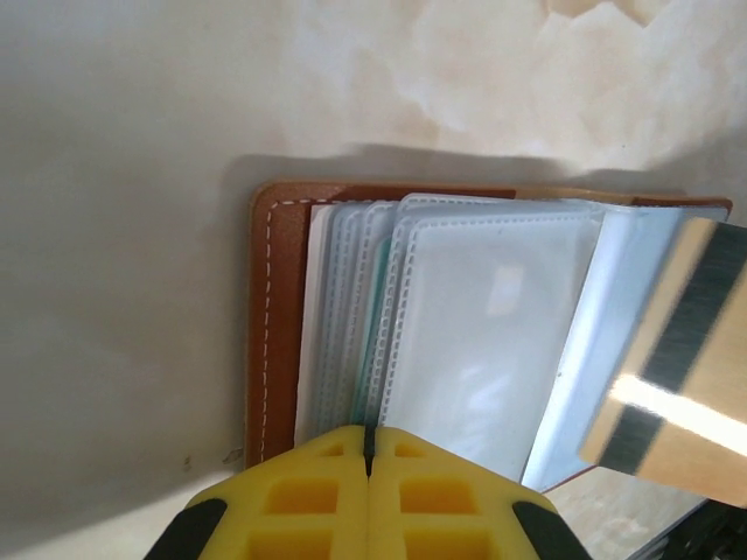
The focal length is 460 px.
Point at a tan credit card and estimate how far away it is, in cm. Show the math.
Location: (670, 425)
Opposite edges: (662, 482), (738, 226)
Apparent size = sqrt((738 - 662)^2 + (482 - 226)^2) = 267 px
True size: about 8.3 cm
Depth = focal length * true size / apparent size = 460 * 8.3 / 267 = 14.3 cm
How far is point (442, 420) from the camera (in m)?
0.103
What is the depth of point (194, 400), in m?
0.085
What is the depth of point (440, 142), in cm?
9.1
